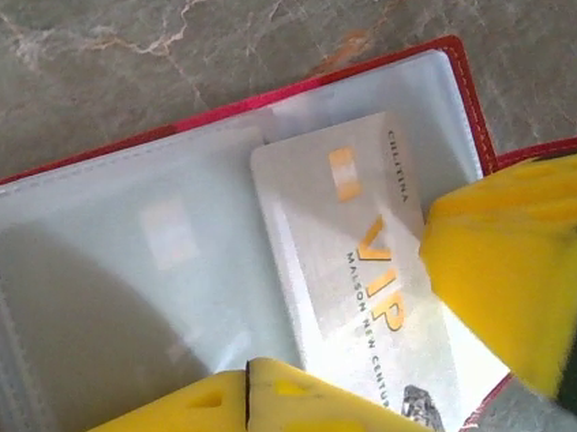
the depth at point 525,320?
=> Approx. 108 millimetres.
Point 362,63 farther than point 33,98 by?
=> Approx. 51 millimetres.
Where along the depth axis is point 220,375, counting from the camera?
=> Approx. 85 millimetres.
